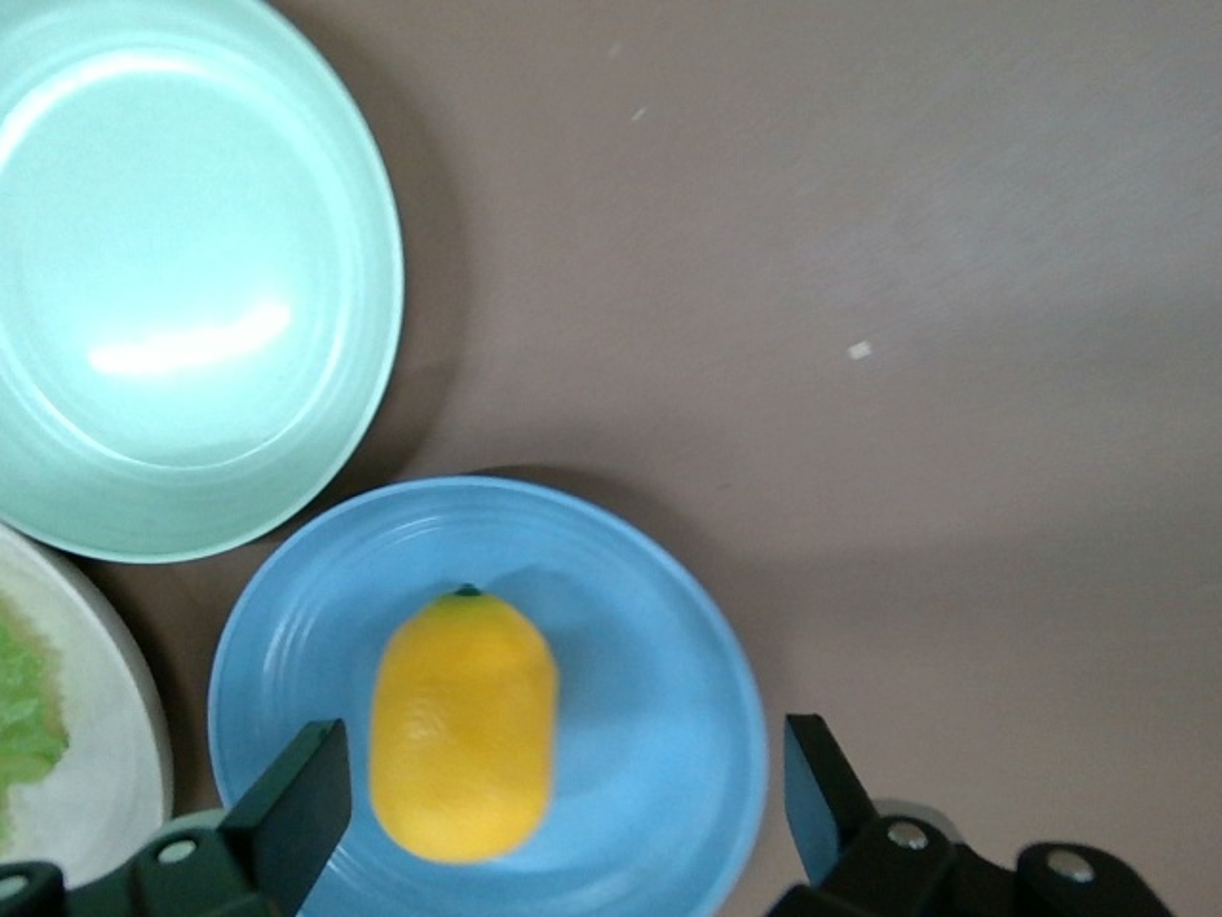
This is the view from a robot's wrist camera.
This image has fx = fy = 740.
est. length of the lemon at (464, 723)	8.2 cm.
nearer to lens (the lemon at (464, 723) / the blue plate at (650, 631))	The lemon.
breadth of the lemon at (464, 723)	5.6 cm.
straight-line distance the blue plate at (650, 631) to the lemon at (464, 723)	7.3 cm.
